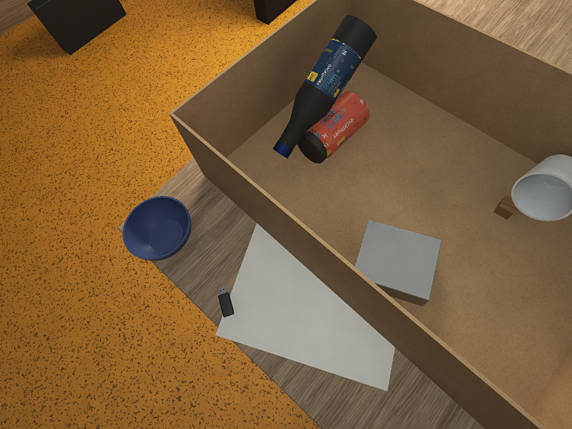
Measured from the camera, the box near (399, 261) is 0.520 m away.
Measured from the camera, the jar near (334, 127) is 0.605 m away.
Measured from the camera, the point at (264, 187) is 0.641 m away.
